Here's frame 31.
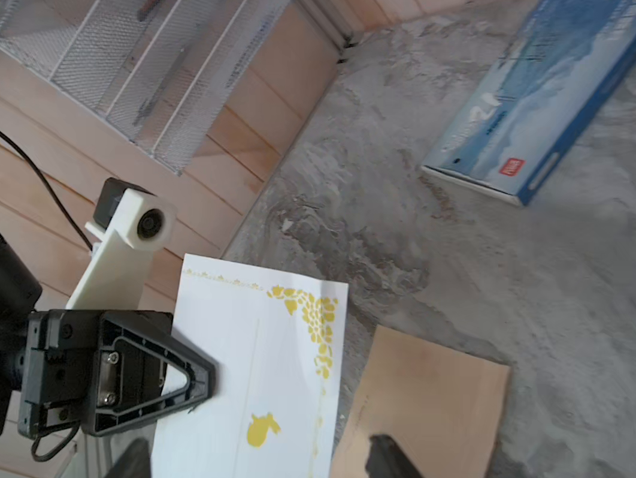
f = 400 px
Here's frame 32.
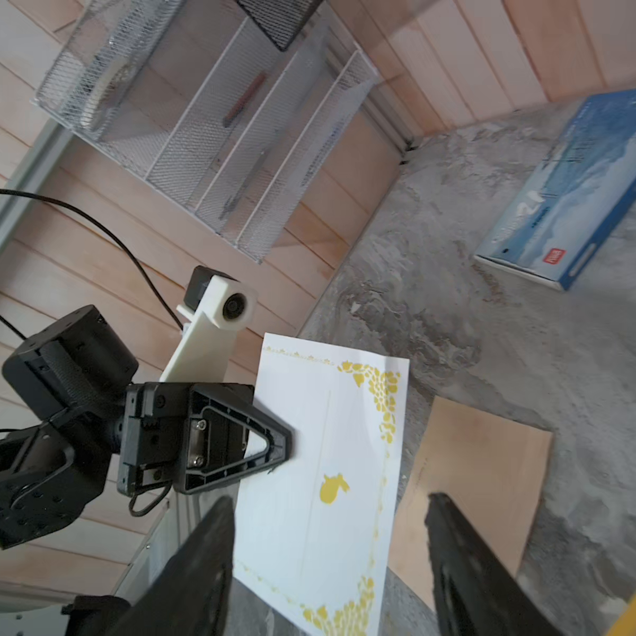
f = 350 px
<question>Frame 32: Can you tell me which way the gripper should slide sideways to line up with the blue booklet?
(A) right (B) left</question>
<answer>A</answer>
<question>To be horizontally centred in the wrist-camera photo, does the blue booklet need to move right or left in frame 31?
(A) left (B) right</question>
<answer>A</answer>
